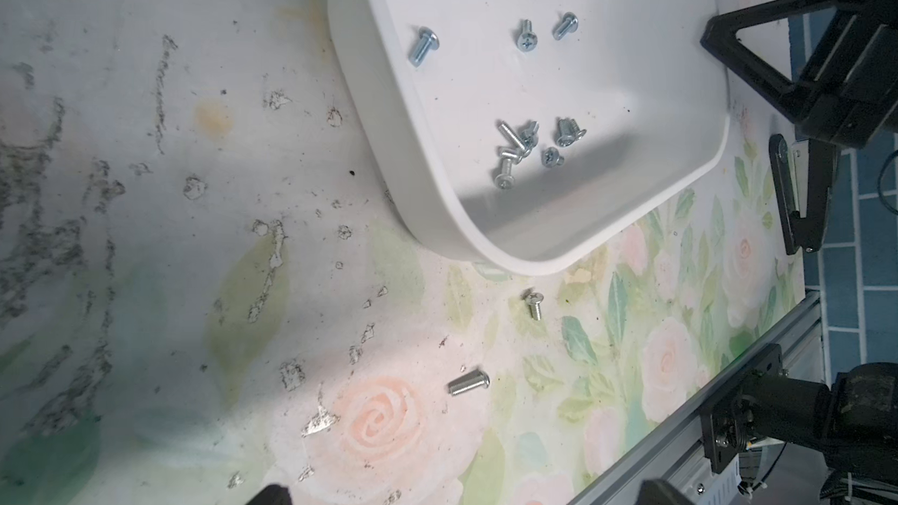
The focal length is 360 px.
How far away from the fingertips is the longer screw at 428,41? I need it in cm.
Answer:
roughly 18.5 centimeters
